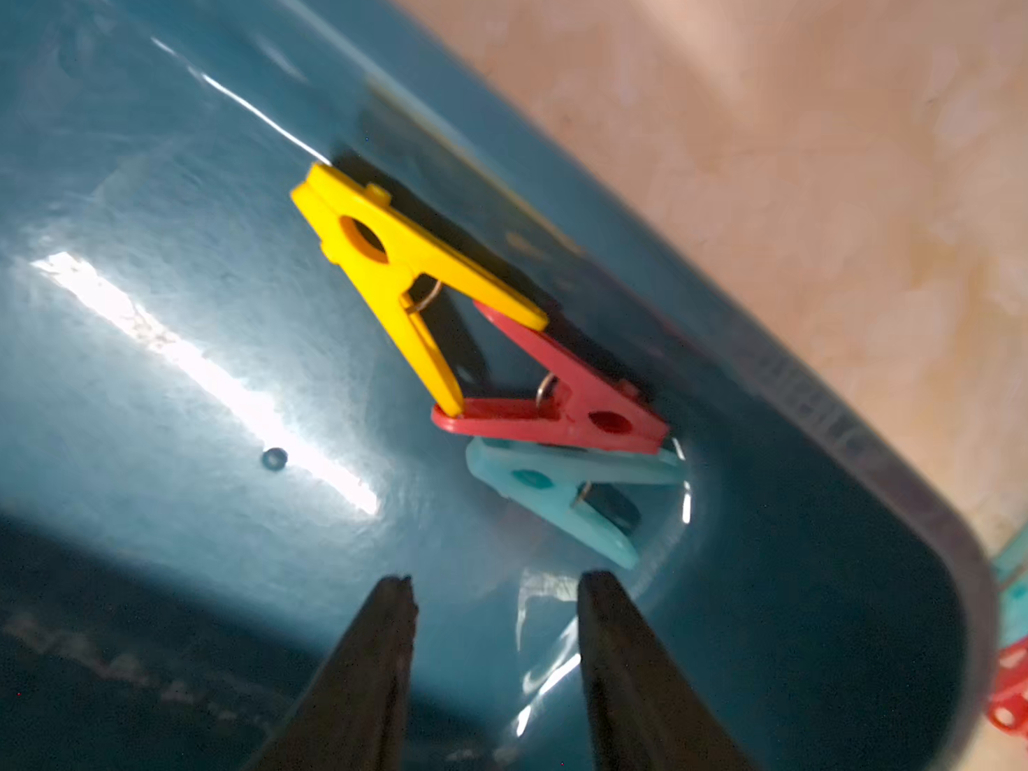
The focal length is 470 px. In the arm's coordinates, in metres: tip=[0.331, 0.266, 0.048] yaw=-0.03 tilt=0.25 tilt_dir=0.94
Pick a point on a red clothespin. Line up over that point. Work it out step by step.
Red clothespin: at (590, 414)
Where the gripper would land: (472, 512)
Error right in the picture ≈ 0.027 m
Error up in the picture ≈ 0.030 m
Picture right, in the arm's axes = (cos(yaw), sin(yaw)) = (cos(-0.03), sin(-0.03)) = (1.000, -0.030)
Picture up, in the arm's axes = (-sin(yaw), cos(yaw)) = (0.030, 1.000)
Move = error right × picture right + error up × picture up = 0.027 × (1.000, -0.030) + 0.030 × (0.030, 1.000) = (0.028, 0.029) m
Goal = tip + move = (0.331, 0.266) + (0.028, 0.029) = (0.359, 0.295) m
Length of the move = √(0.028² + 0.029²) = 0.040 m
Lined up before moving (within 0.02 m)? 0.040 ≥ 0.02, so no
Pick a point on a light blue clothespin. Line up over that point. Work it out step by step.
Light blue clothespin: at (544, 478)
Where the gripper would land: (472, 512)
Error right in the picture ≈ 0.019 m
Error up in the picture ≈ 0.012 m
Picture right, in the arm's axes = (cos(yaw), sin(yaw)) = (cos(-0.03), sin(-0.03)) = (1.000, -0.030)
Picture up, in the arm's axes = (-sin(yaw), cos(yaw)) = (0.030, 1.000)
Move = error right × picture right + error up × picture up = 0.019 × (1.000, -0.030) + 0.012 × (0.030, 1.000) = (0.019, 0.011) m
Goal = tip + move = (0.331, 0.266) + (0.019, 0.011) = (0.350, 0.277) m
Length of the move = √(0.019² + 0.011²) = 0.022 m
Lined up before moving (within 0.02 m)? 0.022 ≥ 0.02, so no
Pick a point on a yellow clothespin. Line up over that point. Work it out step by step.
Yellow clothespin: at (385, 265)
Where the gripper would land: (472, 512)
Error right in the picture ≈ -0.019 m
Error up in the picture ≈ 0.063 m
Picture right, in the arm's axes = (cos(yaw), sin(yaw)) = (cos(-0.03), sin(-0.03)) = (1.000, -0.030)
Picture up, in the arm's axes = (-sin(yaw), cos(yaw)) = (0.030, 1.000)
Move = error right × picture right + error up × picture up = -0.019 × (1.000, -0.030) + 0.063 × (0.030, 1.000) = (-0.017, 0.064) m
Goal = tip + move = (0.331, 0.266) + (-0.017, 0.064) = (0.314, 0.330) m
Length of the move = √((-0.017)² + 0.064²) = 0.066 m
Lined up before moving (within 0.02 m)? 0.066 ≥ 0.02, so no
